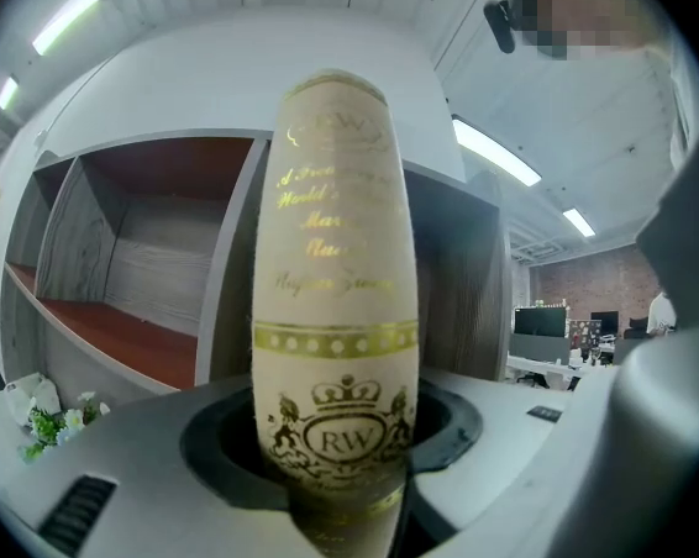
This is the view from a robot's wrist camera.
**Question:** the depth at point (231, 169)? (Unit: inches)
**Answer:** 6.5 in.

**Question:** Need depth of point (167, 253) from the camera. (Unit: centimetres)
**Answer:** 21.0 cm.

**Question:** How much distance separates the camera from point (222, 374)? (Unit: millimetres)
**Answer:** 118 mm.

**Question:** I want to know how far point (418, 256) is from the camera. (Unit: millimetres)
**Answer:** 289 mm.

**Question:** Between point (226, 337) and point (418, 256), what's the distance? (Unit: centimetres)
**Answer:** 27.5 cm.

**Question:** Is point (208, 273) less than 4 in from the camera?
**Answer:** No.

